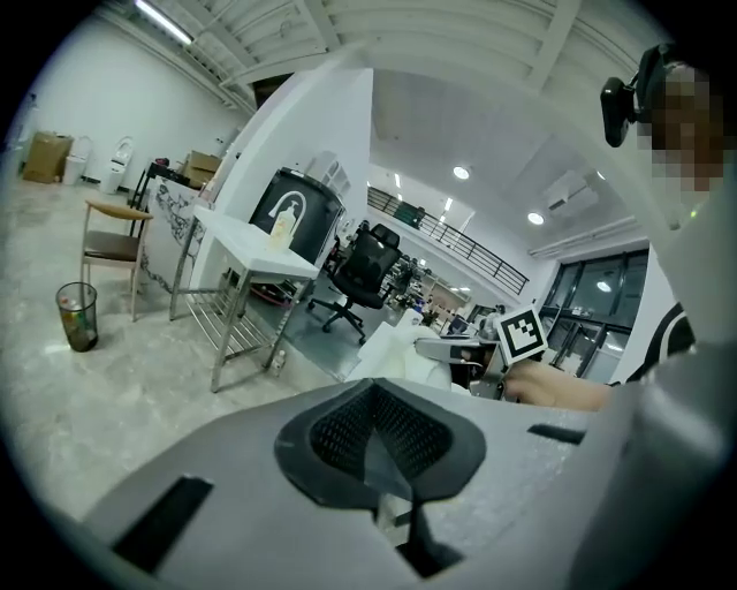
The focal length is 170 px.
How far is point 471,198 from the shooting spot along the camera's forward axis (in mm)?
6210

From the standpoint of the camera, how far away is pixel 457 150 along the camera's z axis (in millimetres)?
4794

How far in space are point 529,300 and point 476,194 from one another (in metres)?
4.670

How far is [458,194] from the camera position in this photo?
250.53 inches

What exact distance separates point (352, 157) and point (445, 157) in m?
4.676

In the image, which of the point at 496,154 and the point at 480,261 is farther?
the point at 480,261

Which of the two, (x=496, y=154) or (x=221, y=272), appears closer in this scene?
(x=221, y=272)

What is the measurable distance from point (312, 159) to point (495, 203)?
7.049 metres

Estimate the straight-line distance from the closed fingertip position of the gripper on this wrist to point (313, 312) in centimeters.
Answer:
167.2

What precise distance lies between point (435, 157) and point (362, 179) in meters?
4.199

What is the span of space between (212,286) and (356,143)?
3491 millimetres

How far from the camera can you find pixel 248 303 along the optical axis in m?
1.134

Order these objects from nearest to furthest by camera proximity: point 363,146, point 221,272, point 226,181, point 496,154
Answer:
point 226,181, point 221,272, point 363,146, point 496,154

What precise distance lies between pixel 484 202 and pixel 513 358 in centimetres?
829.2

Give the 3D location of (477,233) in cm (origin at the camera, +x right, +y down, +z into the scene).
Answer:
(432.1, -241.3, 622.1)

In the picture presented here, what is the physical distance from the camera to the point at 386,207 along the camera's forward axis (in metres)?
6.834

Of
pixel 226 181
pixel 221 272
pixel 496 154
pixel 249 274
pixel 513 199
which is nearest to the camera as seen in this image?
pixel 249 274

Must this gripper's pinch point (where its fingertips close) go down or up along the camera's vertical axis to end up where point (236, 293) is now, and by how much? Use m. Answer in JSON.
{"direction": "up", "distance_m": 0.051}

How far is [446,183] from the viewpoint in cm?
632.9

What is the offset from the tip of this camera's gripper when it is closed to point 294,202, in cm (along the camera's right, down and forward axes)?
(-48.2, -61.4, 84.6)

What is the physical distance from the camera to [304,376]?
3.466 feet

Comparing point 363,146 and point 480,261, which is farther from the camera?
point 480,261

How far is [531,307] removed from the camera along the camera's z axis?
18.5 centimetres

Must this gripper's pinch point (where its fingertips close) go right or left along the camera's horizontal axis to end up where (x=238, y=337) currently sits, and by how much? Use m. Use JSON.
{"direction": "left", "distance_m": 0.957}

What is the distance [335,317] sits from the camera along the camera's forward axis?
1.589 meters

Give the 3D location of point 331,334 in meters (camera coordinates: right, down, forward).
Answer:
(-0.349, 0.371, 1.485)

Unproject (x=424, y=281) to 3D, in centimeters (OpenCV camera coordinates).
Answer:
(210.0, -43.0, 664.0)
